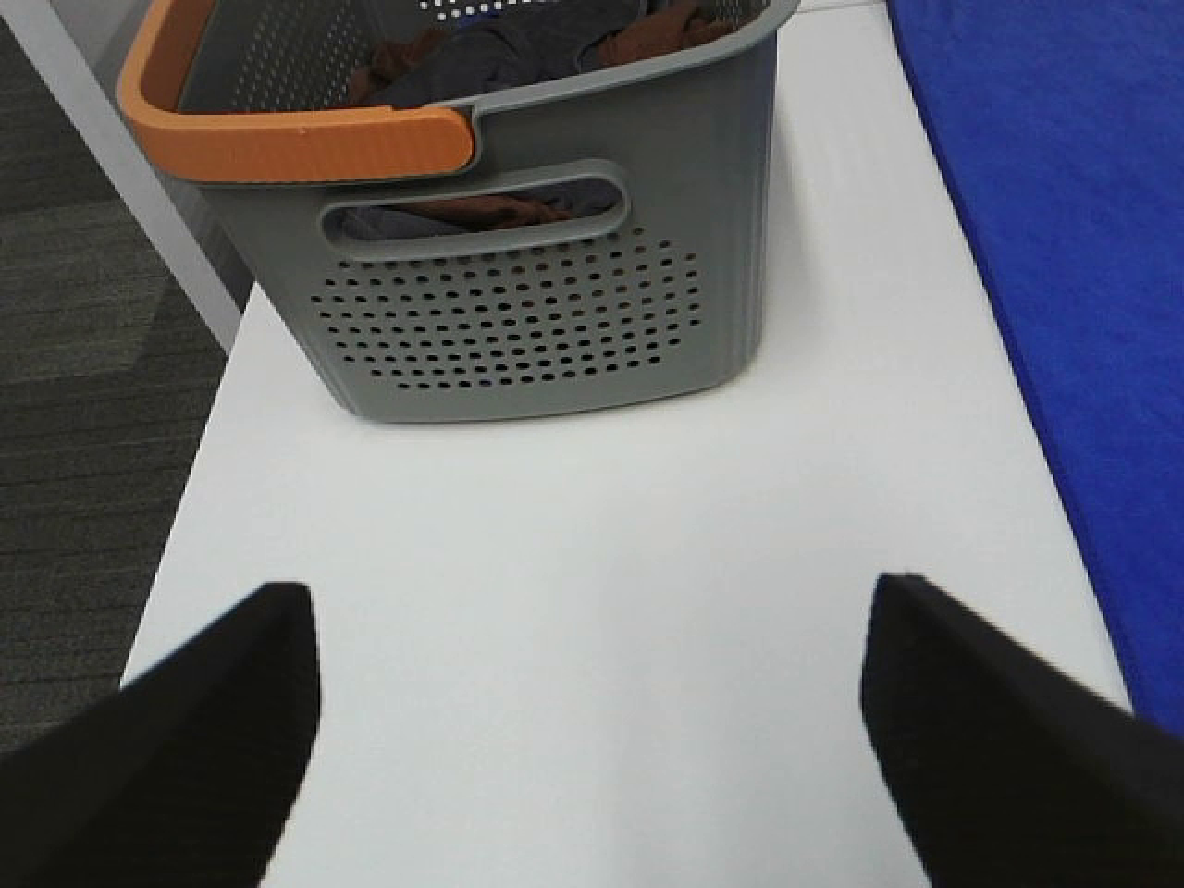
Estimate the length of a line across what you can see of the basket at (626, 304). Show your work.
Real span ≈ 22.3 cm
Edges: (215, 210), (764, 210)
Apparent span = 764 - 215 = 549 px
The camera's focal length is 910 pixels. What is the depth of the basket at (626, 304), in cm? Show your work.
Depth = focal length × real span / apparent span = 910 × 22.3 / 549 = 37.0 cm
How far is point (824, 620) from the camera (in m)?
0.38
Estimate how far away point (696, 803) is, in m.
0.34
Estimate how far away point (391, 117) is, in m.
0.31
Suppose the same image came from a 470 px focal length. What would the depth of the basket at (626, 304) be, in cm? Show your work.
Depth = focal length × real span / apparent span = 470 × 22.3 / 549 = 19.1 cm
